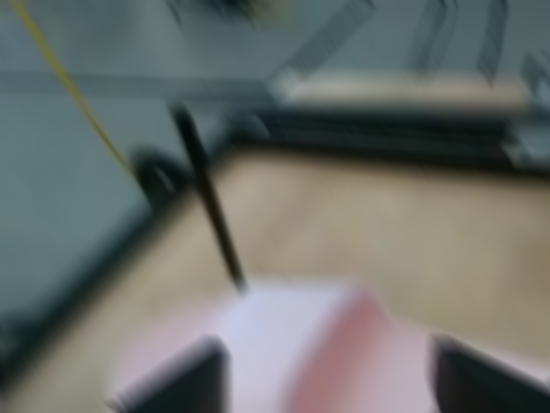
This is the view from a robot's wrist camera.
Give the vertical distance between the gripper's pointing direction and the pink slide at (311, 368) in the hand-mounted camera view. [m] 0.051 m down.
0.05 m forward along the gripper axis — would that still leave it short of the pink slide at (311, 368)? Yes.
